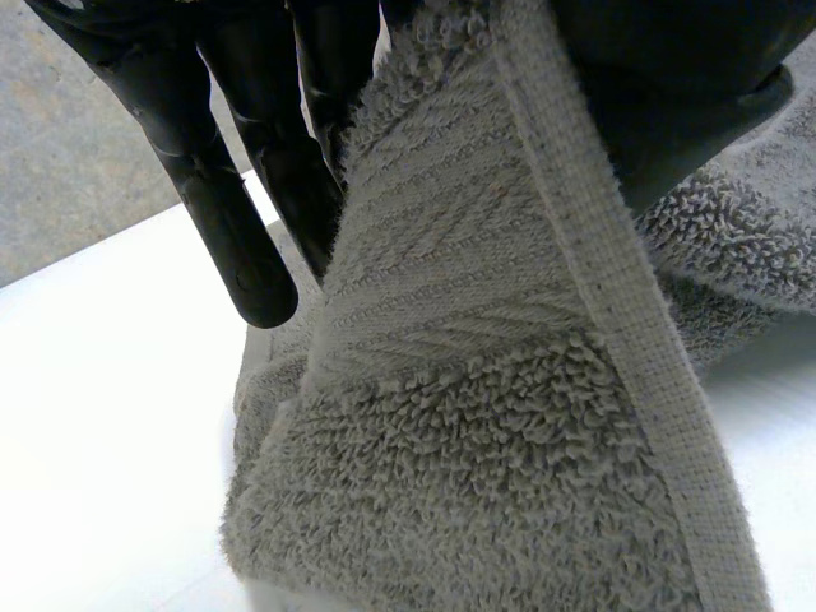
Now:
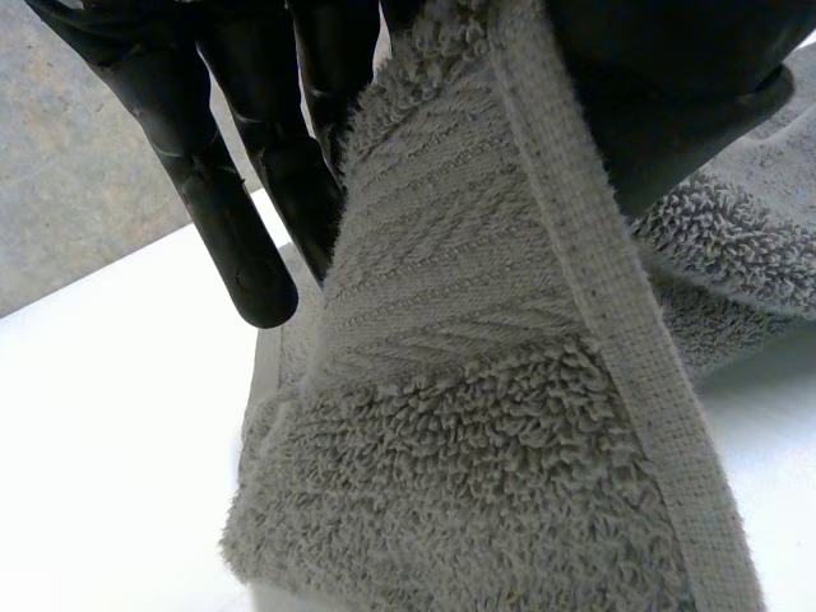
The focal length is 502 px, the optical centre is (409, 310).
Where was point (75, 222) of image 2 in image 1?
[67, 196]
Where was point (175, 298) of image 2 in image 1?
[168, 275]
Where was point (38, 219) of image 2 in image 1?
[29, 193]
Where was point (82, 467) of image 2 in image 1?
[71, 440]
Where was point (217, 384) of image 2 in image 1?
[209, 359]
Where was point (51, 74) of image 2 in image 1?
[42, 42]
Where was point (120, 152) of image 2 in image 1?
[114, 125]
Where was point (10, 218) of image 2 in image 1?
[0, 190]
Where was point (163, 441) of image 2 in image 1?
[154, 415]
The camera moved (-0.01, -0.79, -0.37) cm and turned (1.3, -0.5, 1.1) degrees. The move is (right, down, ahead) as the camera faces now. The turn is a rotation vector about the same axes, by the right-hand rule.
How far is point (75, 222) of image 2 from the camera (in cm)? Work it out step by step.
In image 1: (67, 196)
Lens distortion: small
Corrected for the turn = (67, 196) rotated by (-1.3, 0.5, -1.1) degrees = (73, 215)
Parallax in y = 215 − 222 = -7 px, too small to triangulate
Depth ≈ 56.0 cm
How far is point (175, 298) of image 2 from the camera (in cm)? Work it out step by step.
In image 1: (168, 275)
Lens distortion: small
Corrected for the turn = (168, 275) rotated by (-1.3, 0.5, -1.1) degrees = (173, 291)
Parallax in y = 291 − 298 = -7 px, too small to triangulate
Depth ≈ 48.3 cm
